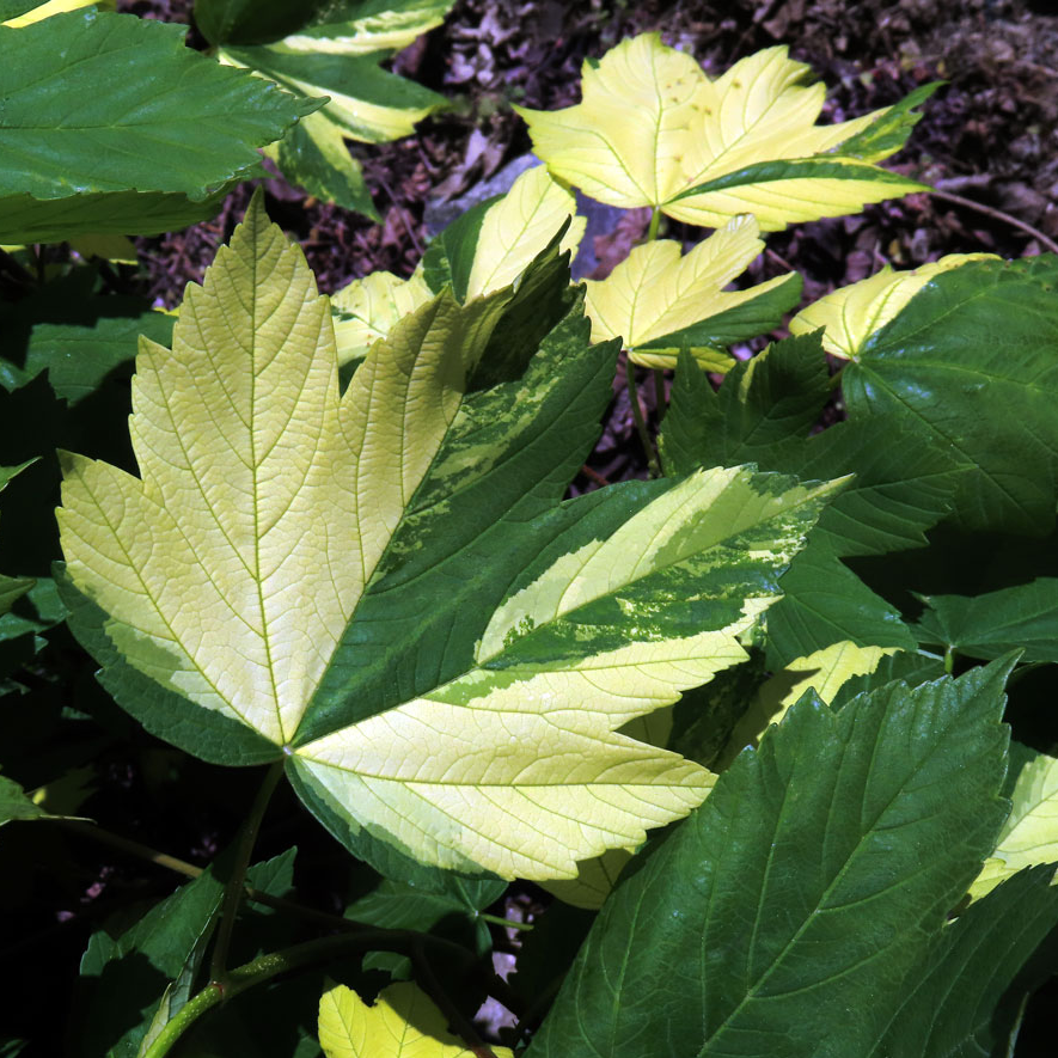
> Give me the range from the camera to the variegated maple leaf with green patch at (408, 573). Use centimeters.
23.1
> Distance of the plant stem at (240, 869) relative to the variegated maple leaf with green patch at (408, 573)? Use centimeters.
6.3
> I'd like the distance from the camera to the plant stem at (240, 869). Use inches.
9.1
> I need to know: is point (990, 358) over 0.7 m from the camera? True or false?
False.
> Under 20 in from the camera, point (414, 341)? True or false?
True.
